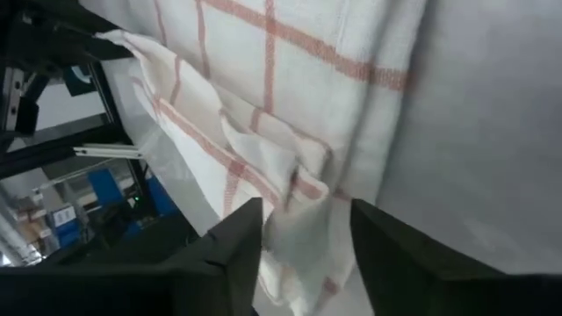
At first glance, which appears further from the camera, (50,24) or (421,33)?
(50,24)

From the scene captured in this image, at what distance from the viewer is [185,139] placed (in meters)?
0.196

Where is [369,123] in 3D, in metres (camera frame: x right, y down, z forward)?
(0.034, -0.014, 0.110)

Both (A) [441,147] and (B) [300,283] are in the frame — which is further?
(B) [300,283]

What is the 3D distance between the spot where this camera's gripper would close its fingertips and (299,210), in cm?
2.7

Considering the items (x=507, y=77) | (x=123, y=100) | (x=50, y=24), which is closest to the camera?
(x=507, y=77)

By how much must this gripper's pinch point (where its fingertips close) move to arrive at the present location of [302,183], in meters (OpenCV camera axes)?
(0.000, -0.007, 0.028)

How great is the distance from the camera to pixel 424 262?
6.1cm

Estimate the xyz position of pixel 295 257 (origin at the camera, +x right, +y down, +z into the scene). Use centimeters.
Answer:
(0.7, 4.7, 13.7)

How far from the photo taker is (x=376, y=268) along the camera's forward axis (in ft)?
0.271

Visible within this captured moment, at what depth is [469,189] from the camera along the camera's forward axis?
0.299 feet

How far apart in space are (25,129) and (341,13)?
28.4 centimetres

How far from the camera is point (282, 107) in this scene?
0.147m

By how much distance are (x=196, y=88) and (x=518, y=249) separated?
7.25 inches

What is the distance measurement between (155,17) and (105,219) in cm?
62.8

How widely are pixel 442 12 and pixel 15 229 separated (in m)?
4.422

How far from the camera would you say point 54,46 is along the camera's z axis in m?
0.220

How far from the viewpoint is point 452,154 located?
0.298 ft

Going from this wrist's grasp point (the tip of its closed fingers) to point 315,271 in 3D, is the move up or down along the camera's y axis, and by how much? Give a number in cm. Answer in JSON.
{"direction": "down", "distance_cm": 4.0}

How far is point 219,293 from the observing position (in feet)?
0.175

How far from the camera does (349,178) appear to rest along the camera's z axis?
129 mm

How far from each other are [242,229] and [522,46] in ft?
0.270

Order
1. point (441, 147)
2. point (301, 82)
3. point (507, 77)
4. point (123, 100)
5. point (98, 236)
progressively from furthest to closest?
point (98, 236) > point (123, 100) > point (301, 82) > point (441, 147) > point (507, 77)

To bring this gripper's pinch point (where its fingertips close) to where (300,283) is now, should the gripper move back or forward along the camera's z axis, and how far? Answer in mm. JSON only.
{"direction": "forward", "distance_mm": 37}

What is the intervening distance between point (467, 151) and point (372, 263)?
4.5 cm

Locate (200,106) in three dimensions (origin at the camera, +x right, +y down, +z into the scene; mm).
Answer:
(-54, -35, 191)
